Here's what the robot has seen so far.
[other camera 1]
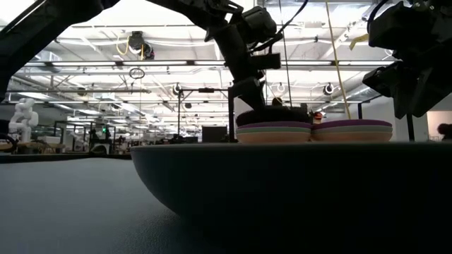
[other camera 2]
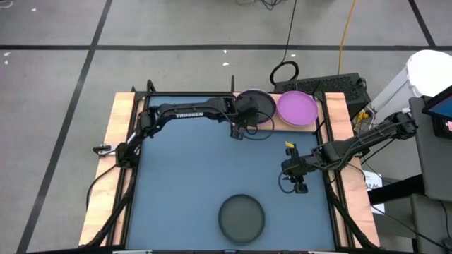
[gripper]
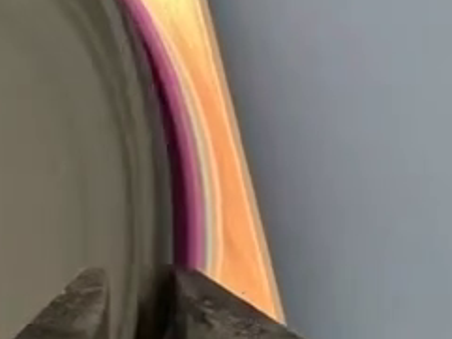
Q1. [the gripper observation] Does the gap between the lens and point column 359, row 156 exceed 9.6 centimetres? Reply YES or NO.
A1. YES.

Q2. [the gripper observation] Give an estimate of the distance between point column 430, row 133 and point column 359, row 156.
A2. About 2.1 centimetres.

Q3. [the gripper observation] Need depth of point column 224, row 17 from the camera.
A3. About 22.0 centimetres.

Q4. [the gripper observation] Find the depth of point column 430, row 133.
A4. About 20.3 centimetres.

